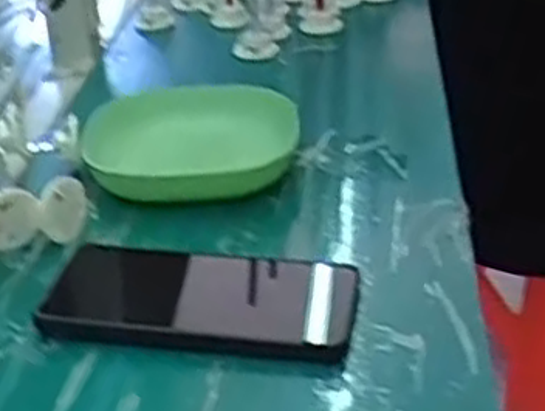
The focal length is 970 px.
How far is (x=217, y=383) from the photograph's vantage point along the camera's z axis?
1.527 feet

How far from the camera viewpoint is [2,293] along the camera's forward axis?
0.546 metres

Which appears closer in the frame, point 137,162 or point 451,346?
point 451,346

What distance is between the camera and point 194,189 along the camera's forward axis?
624 millimetres

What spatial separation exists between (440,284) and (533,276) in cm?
97.2

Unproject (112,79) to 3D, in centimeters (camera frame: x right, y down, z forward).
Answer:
(-15.0, -11.7, 91.0)

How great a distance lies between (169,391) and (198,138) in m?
0.282

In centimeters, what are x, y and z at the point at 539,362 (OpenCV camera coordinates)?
(42.0, 24.7, 154.8)

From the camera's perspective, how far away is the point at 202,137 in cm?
71.1

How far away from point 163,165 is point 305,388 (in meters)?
0.288

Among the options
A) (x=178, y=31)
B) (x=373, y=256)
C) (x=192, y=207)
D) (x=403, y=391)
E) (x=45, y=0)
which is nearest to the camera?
(x=403, y=391)

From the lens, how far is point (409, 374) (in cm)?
47.2

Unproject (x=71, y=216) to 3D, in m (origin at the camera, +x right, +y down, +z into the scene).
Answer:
(-0.123, 0.007, 0.594)

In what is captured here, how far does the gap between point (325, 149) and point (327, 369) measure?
0.842ft

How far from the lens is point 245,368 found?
1.558 ft

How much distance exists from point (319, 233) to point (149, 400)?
0.189m

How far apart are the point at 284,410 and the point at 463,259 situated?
0.557 feet

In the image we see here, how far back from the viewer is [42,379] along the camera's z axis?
0.479 metres

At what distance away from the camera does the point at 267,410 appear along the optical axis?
0.450 metres

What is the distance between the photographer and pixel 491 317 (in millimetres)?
1525

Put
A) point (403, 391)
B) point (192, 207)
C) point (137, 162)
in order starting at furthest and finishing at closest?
point (137, 162)
point (192, 207)
point (403, 391)

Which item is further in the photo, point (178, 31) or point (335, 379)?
point (178, 31)

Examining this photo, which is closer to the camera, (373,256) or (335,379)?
(335,379)
